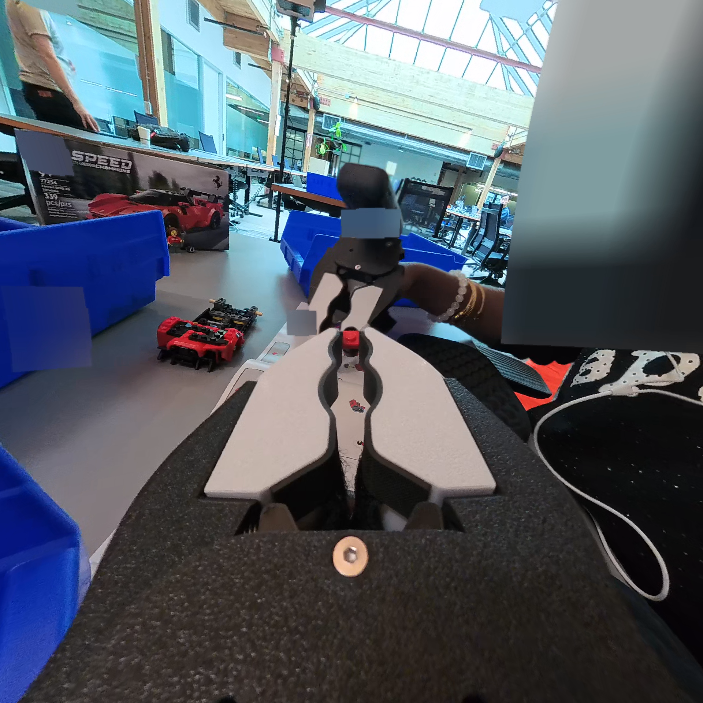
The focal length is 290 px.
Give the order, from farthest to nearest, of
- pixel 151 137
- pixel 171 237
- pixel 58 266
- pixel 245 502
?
pixel 151 137 → pixel 171 237 → pixel 58 266 → pixel 245 502

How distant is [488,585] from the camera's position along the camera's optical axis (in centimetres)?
4.6

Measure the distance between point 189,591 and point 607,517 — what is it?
26.4 cm

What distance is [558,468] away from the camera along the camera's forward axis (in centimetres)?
24.6

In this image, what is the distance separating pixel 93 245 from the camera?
234mm

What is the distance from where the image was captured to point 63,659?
0.140 ft

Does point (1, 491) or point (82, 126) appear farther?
point (82, 126)

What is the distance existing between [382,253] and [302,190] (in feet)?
5.323

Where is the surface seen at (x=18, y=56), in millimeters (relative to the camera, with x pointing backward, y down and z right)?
(-2007, -2010, -2264)

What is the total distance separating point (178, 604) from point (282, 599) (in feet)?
0.051

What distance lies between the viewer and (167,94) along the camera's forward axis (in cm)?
436.9

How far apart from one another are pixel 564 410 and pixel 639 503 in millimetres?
90

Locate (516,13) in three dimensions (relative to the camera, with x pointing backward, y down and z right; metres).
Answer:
(-2.920, -3.348, 1.630)

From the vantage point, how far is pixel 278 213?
88.34 inches

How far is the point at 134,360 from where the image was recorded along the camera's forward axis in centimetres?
25.9

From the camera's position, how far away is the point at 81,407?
0.204 meters

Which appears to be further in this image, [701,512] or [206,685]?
[701,512]

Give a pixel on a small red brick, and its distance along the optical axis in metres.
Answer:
[350, 339], 0.132 metres
